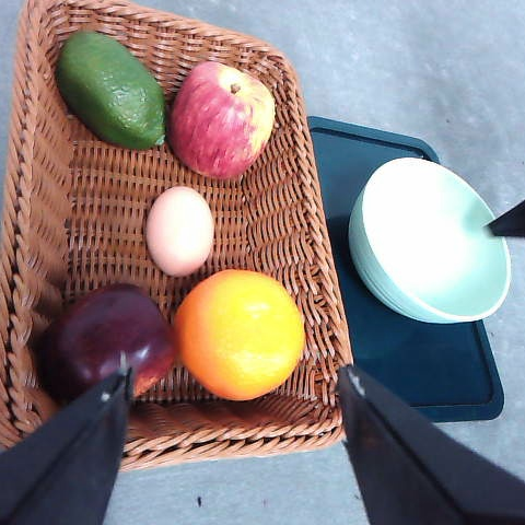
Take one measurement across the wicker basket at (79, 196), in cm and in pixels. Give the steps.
Actual span: about 19.7 cm
Edge pixels: (2, 224), (330, 253)
Span in the image = sqrt((330 - 2)^2 + (253 - 224)^2) = 329 px
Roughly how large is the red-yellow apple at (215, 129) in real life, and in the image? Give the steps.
Actual span: about 7.4 cm
Edge pixels: (195, 170), (244, 74)
Span in the image = sqrt((244 - 195)^2 + (170 - 74)^2) = 108 px
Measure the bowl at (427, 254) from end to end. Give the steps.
Actual span: about 14.0 cm
Edge pixels: (357, 199), (505, 293)
Span in the image = sqrt((505 - 357)^2 + (293 - 199)^2) = 175 px
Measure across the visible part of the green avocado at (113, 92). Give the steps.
Actual span: about 5.5 cm
Edge pixels: (83, 123), (141, 65)
Span in the image = sqrt((141 - 83)^2 + (123 - 65)^2) = 82 px
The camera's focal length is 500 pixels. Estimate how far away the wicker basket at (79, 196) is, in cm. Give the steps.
Depth = focal length * actual span / span in the image = 500 * 19.7 / 329 = 29.9 cm
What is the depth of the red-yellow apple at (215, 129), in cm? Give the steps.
Depth = focal length * actual span / span in the image = 500 * 7.4 / 108 = 34.3 cm
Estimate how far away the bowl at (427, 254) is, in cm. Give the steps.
Depth = focal length * actual span / span in the image = 500 * 14.0 / 175 = 40.0 cm
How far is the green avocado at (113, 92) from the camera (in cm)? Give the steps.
Depth = focal length * actual span / span in the image = 500 * 5.5 / 82 = 33.5 cm
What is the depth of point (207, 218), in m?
0.320
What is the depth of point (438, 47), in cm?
60.4
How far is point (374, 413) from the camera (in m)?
0.100
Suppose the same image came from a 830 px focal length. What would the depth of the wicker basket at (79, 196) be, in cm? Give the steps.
Depth = focal length * actual span / span in the image = 830 * 19.7 / 329 = 49.7 cm
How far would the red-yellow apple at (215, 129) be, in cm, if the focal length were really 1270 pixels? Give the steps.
Depth = focal length * actual span / span in the image = 1270 * 7.4 / 108 = 87.0 cm
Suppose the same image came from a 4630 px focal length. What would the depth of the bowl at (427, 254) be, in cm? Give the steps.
Depth = focal length * actual span / span in the image = 4630 * 14.0 / 175 = 370.4 cm
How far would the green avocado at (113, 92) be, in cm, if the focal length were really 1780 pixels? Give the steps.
Depth = focal length * actual span / span in the image = 1780 * 5.5 / 82 = 119.4 cm
